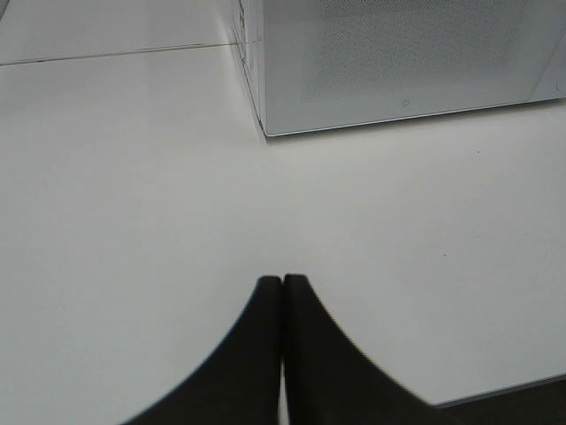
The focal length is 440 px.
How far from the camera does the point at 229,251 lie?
1.397ft

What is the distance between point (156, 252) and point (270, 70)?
217 mm

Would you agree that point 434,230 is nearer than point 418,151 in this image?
Yes

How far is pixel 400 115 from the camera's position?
0.531 meters

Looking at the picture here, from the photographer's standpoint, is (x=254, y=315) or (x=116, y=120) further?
(x=116, y=120)

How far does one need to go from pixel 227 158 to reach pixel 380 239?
201 millimetres

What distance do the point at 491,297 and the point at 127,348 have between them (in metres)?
0.316

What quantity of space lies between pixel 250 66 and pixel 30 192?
28.5cm

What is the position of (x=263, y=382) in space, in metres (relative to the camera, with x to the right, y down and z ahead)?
(-0.003, 0.030, 0.069)

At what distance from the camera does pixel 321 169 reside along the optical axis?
0.499 meters

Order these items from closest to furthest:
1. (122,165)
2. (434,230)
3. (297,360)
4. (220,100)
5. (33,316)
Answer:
1. (297,360)
2. (33,316)
3. (434,230)
4. (122,165)
5. (220,100)

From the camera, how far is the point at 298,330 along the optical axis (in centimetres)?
8.9

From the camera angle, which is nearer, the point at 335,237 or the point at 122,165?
the point at 335,237

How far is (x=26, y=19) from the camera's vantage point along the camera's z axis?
0.743 metres

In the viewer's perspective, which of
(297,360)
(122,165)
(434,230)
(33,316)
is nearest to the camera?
(297,360)

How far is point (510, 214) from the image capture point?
45.3 cm

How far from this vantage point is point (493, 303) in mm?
387

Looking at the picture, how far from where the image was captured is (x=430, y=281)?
15.83 inches

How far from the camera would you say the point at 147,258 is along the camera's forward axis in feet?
1.378

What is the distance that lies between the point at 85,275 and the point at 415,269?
12.09 inches

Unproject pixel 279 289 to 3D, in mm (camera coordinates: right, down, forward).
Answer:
(-1, 24, 109)

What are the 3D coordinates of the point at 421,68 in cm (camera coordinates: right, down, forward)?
(15.4, -13.7, 48.4)

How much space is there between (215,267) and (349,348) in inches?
13.52
